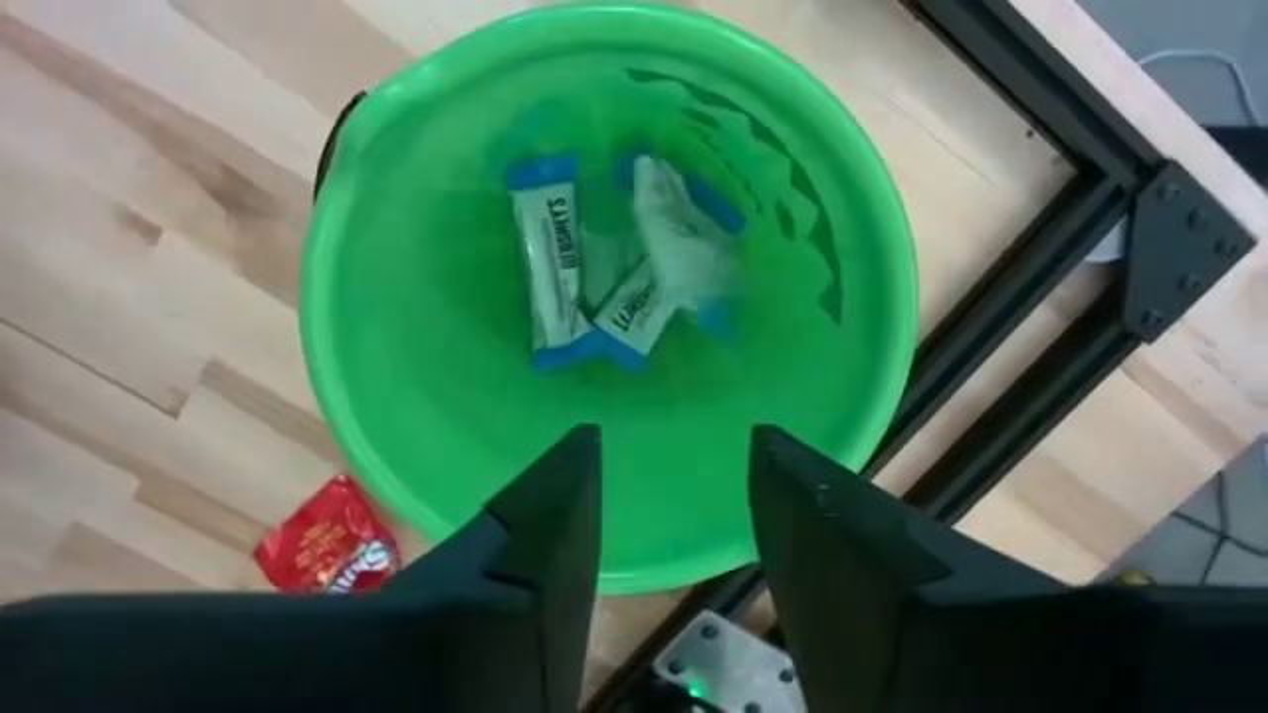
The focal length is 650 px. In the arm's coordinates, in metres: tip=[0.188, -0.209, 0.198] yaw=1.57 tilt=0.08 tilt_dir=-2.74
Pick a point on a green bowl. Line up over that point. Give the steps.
Green bowl: at (397, 428)
Where the gripper would land: (670, 282)
Offset right in the picture: about -0.085 m
Offset up in the picture: about -0.029 m
Picture right, in the arm's axes = (cos(yaw), sin(yaw)) = (cos(1.57), sin(1.57)) = (0.001, 1.000)
Picture up, in the arm's axes = (-sin(yaw), cos(yaw)) = (-1.000, 0.001)
Move = offset right * picture right + offset up * picture up = -0.085 * (0.001, 1.000) + (-0.029) * (-1.000, 0.001) = (0.029, -0.085) m
Goal = tip + move = (0.188, -0.209) + (0.029, -0.085) = (0.217, -0.294) m
Distance to move = sqrt(0.029^2 + (-0.085)^2) = 0.090 m
Lined up before moving (within 0.02 m)? 0.090 >= 0.02, so no
